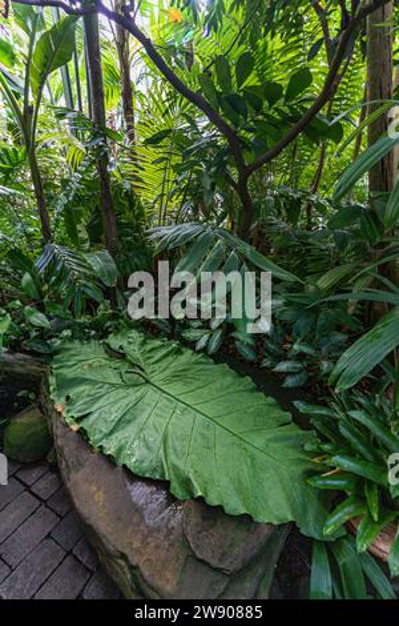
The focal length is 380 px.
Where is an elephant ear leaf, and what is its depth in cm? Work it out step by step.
Location: (188, 426)
Endpoints: (57, 354), (323, 509)
Size in pixels = sqrt((323 - 57)^2 + (509 - 354)^2) = 308 px
Real size ≈ 99.1 cm
Distance from the camera = focal length * real size / size in pixels = 380 * 99.1 / 308 = 122.3 cm
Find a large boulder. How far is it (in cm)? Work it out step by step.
Location: (162, 532)
Endpoints: (61, 473), (266, 590)
Size in pixels = sqrt((266 - 61)^2 + (590 - 473)^2) = 236 px
Real size ≈ 63.5 cm
Distance from the camera = focal length * real size / size in pixels = 380 * 63.5 / 236 = 102.2 cm
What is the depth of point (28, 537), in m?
1.188
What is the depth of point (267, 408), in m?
1.257
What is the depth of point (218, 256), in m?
1.101
